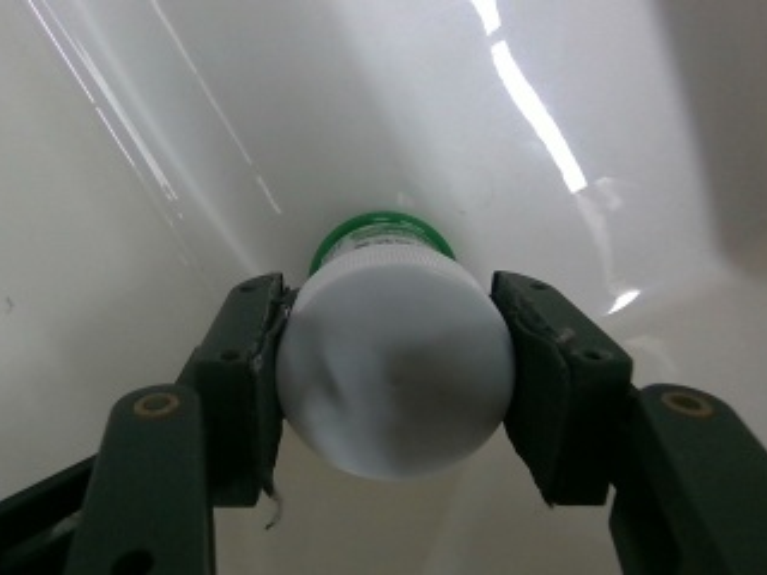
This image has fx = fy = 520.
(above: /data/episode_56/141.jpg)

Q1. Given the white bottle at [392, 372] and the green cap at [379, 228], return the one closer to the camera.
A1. The white bottle.

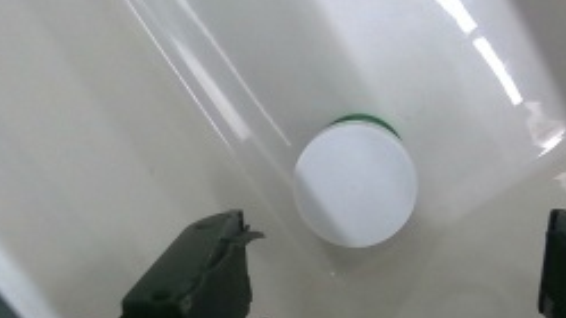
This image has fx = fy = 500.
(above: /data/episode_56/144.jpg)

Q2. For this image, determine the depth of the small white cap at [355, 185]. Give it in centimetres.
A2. Around 16.0 centimeters.

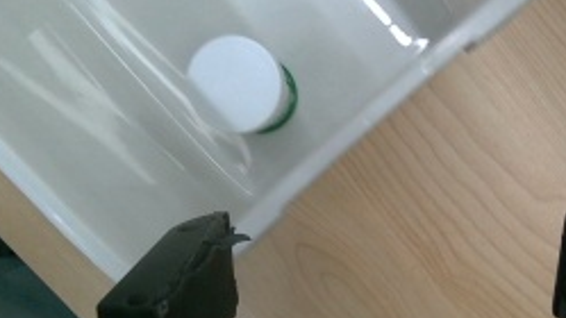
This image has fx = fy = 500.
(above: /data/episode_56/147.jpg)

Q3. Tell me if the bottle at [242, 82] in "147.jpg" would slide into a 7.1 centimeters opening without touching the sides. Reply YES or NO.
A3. YES

